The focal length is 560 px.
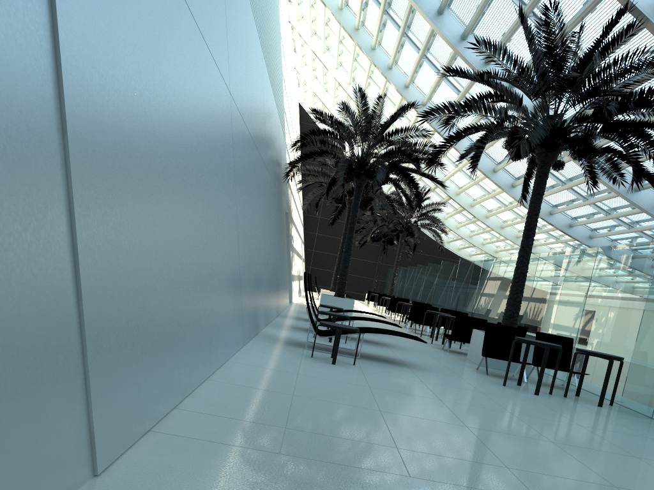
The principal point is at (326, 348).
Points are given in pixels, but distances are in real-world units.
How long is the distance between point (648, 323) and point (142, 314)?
23.8 feet

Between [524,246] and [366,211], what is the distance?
30.7 meters

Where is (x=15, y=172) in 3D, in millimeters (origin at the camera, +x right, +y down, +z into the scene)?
(-1129, -637, 2014)

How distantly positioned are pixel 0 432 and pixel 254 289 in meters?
7.27

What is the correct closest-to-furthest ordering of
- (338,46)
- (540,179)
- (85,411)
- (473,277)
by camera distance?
1. (85,411)
2. (540,179)
3. (473,277)
4. (338,46)

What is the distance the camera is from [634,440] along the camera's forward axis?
19.9 ft

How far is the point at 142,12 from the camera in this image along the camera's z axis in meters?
3.55

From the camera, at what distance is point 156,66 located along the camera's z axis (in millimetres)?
3824

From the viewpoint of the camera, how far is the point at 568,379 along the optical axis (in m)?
8.57

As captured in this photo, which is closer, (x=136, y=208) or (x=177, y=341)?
(x=136, y=208)

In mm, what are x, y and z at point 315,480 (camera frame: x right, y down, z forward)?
(-62, 732, 3080)

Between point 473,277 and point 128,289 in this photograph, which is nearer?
point 128,289

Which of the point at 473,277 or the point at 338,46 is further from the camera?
the point at 338,46

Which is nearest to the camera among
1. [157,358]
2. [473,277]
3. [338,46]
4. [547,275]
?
[157,358]

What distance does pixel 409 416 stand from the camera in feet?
16.9

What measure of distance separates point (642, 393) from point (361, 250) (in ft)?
112

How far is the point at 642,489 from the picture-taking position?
13.6ft

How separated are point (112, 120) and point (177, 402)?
1935 mm

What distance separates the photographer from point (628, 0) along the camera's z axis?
9.26 m

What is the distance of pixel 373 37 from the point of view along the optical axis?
20603mm

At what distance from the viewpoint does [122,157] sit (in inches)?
121

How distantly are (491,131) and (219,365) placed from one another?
715cm

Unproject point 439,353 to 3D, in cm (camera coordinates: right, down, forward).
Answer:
(242, 10, 1194)
